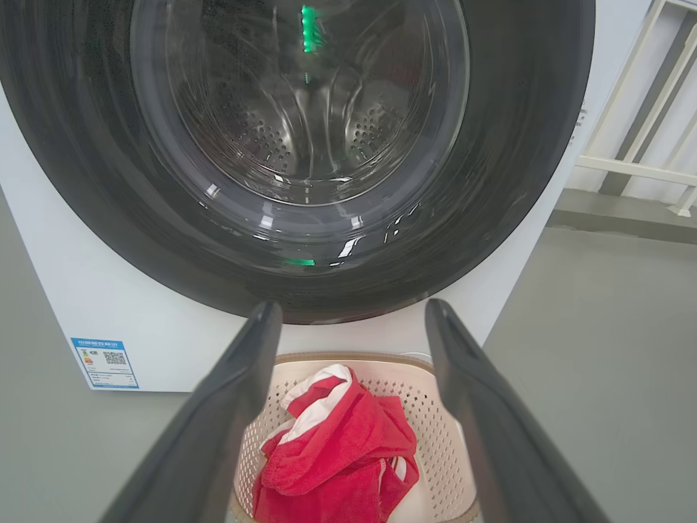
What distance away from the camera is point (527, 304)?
89.1 centimetres

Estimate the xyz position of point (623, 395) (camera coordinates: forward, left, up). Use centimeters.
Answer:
(68.7, -54.1, -26.4)

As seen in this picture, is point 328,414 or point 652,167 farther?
point 652,167

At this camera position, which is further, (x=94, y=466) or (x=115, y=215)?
(x=94, y=466)

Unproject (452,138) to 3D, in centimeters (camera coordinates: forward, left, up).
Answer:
(34.0, -10.1, 11.9)

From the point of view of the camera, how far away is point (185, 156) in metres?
0.369

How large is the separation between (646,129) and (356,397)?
4.626ft

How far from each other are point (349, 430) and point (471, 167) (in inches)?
12.48

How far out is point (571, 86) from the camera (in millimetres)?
292

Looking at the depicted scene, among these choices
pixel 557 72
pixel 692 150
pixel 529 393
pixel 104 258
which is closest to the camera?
pixel 557 72

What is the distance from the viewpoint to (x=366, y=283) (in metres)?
0.405

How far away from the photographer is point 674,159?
4.195 ft

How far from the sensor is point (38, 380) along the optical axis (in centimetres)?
56.1

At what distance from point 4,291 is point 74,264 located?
1.576ft

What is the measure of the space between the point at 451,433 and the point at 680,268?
117.5 centimetres

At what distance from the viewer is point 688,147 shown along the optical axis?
49.97 inches

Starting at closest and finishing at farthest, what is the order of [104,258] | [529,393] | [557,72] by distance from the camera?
[557,72], [104,258], [529,393]

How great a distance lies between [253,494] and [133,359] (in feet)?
0.817

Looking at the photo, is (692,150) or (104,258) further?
(692,150)

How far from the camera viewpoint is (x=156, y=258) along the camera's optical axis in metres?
0.369

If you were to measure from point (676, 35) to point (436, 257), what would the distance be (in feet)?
4.811

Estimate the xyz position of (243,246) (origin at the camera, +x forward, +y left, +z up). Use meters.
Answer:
(0.388, 0.113, 0.016)

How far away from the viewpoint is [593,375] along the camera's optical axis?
0.722 m
